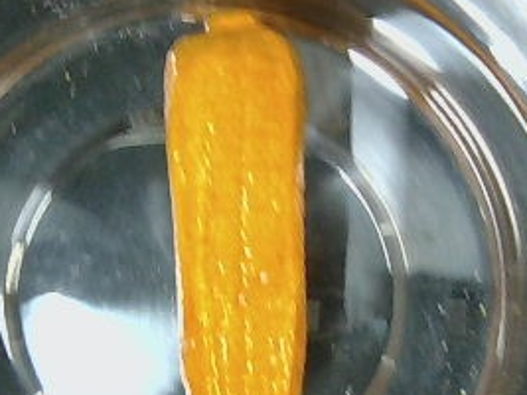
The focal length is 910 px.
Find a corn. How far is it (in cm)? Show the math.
Location: (231, 76)
Edge pixels: (176, 241), (302, 241)
Size in the image = 302 − 176 = 126 px
Real size ≈ 3.6 cm
Distance from the camera = focal length × real size / size in the image = 910 × 3.6 / 126 = 26.0 cm
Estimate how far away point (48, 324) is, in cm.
30.5
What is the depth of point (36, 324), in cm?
30.5
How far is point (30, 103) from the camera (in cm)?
28.4
